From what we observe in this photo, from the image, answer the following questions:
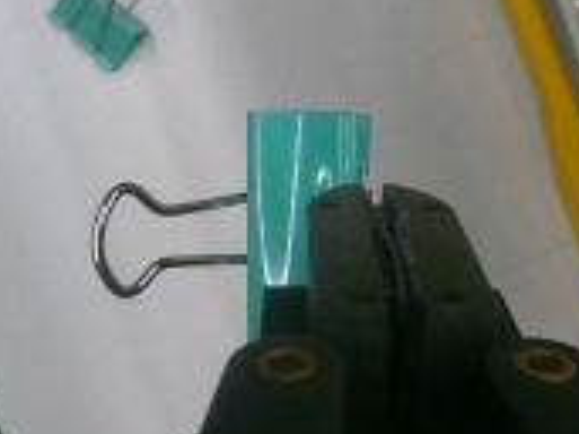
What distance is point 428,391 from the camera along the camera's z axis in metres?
0.081

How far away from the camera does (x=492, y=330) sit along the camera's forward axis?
0.081m

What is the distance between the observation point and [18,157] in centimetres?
37.2

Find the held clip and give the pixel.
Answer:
(299, 198)

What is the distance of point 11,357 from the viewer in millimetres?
372

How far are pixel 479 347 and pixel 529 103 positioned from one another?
340 millimetres

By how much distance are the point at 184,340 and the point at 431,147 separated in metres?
0.164

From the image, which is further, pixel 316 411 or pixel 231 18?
pixel 231 18

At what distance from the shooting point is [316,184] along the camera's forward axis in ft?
0.411

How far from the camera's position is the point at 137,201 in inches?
14.87

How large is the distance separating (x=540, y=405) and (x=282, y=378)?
2.5 cm

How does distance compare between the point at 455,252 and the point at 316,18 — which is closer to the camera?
the point at 455,252

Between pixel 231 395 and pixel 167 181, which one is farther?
pixel 167 181

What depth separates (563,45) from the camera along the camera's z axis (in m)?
0.356

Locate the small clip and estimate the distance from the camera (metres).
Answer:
(103, 11), 0.362 metres

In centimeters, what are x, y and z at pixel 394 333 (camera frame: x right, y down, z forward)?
(1.2, 1.4, 8.6)

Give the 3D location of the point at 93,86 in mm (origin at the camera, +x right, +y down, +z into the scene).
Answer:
(-98, -66, 375)

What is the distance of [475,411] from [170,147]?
0.315 m

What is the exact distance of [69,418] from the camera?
0.375 m
